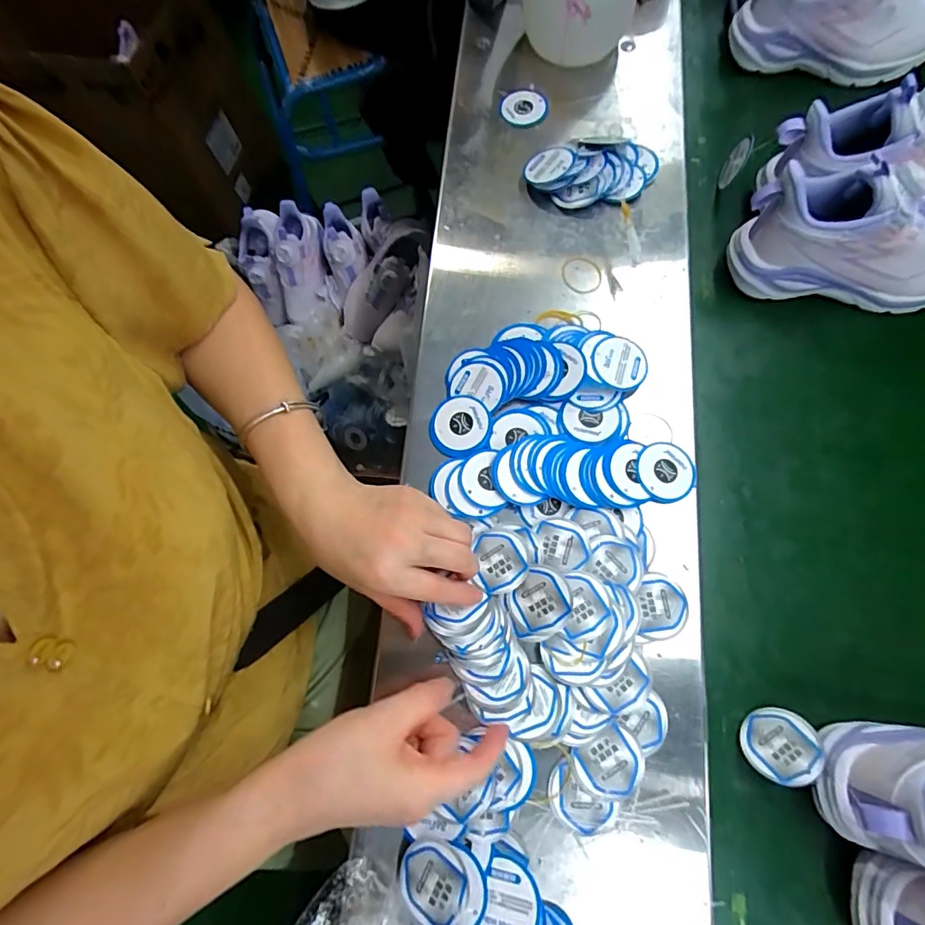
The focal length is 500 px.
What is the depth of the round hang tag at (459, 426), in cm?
41.6
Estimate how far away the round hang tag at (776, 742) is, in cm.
35.3
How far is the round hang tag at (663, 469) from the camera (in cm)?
39.7
